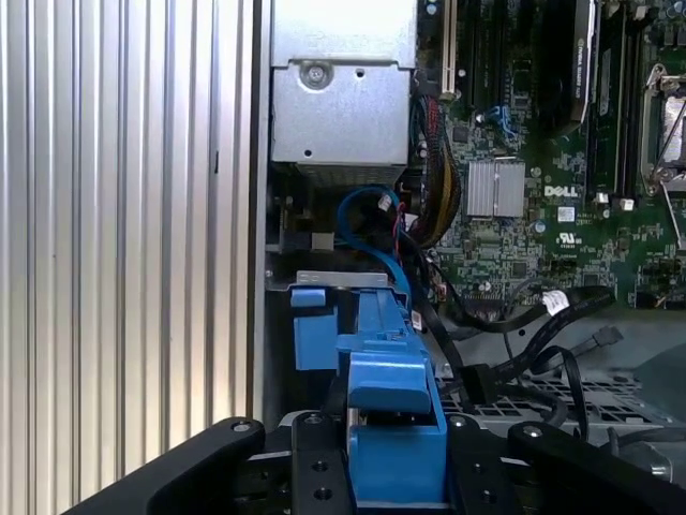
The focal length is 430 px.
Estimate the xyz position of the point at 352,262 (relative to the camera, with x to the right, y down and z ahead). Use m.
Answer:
(0.005, 0.000, 0.266)

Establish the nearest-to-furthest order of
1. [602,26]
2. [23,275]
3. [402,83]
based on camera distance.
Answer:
[402,83]
[602,26]
[23,275]

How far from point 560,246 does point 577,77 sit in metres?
0.129

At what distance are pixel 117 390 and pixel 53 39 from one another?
307 mm

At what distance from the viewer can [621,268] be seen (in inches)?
13.25

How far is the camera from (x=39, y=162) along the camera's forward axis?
36.1 centimetres

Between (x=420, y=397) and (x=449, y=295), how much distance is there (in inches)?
9.49

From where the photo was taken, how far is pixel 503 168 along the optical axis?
0.325 m

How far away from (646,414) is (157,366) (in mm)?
375

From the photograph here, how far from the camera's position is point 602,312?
0.345 meters

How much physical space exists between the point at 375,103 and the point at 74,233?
1.001 ft

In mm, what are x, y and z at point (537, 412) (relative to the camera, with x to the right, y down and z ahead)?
(128, 99, 279)

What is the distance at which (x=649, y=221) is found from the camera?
0.333 metres

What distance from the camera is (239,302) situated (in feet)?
1.203

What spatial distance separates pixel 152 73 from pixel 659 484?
41.1 centimetres

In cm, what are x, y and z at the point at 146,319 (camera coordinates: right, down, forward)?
(-17.2, 4.9, 36.7)

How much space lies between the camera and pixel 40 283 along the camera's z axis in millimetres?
366

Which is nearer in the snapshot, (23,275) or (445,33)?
(445,33)

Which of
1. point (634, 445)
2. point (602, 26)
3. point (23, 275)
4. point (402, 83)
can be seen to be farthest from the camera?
point (23, 275)

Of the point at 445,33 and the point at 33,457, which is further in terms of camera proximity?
the point at 33,457

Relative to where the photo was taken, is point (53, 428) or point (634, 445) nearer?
point (634, 445)

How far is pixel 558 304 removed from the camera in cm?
23.0

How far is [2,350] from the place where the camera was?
370 mm
